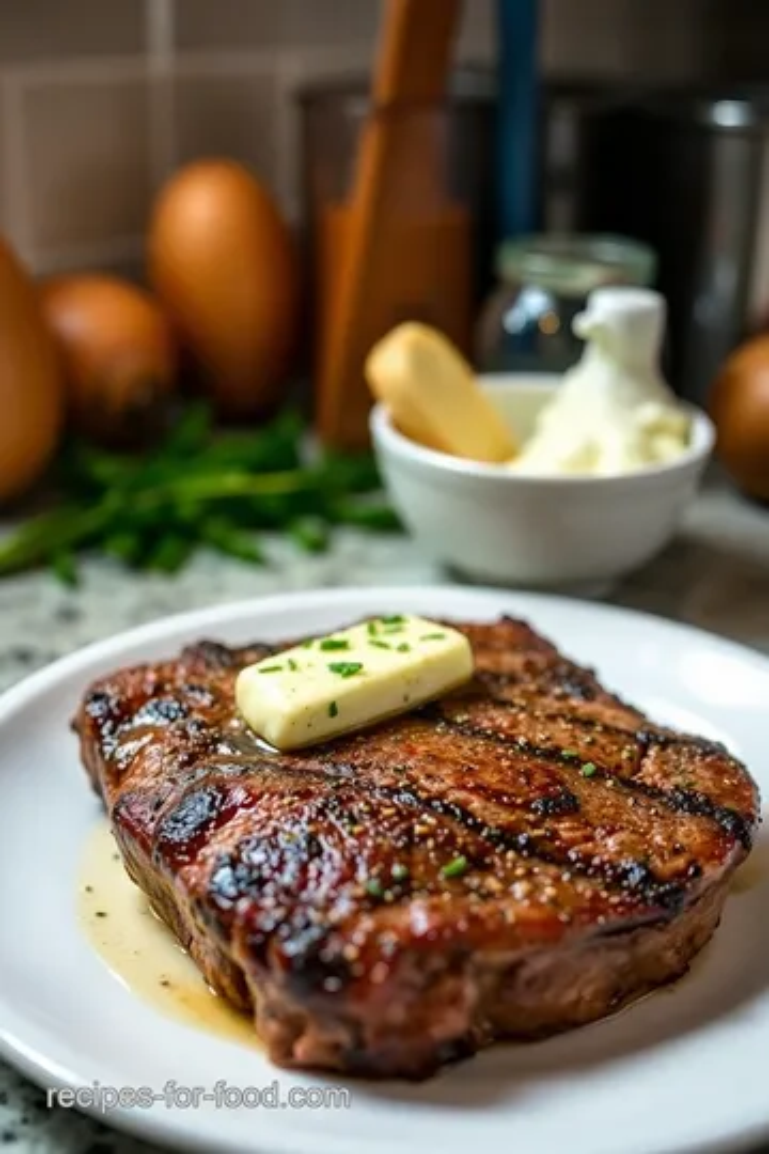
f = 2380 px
Determine whether the white ceramic bowl located at (535,507) is positioned at a distance of less than 100cm from the camera.
1: No
2: Yes
2
Is the glass jar located at (552,298) or is the grilled ribeye steak located at (421,851) the farther one from the camera?
1: the grilled ribeye steak
2: the glass jar
2
Distance of the point at (614,379) from the lens?
1: 279.2cm
2: 527.3cm
3: 78.3cm
4: 147.8cm
3
Out of the point at (330,607) and the onion located at (110,353), which is closer in?
1: the onion located at (110,353)
2: the point at (330,607)
2
So how far away from us is the herb butter pat located at (351,680) in this picture?
1: 62.1cm
2: 28.2cm
1
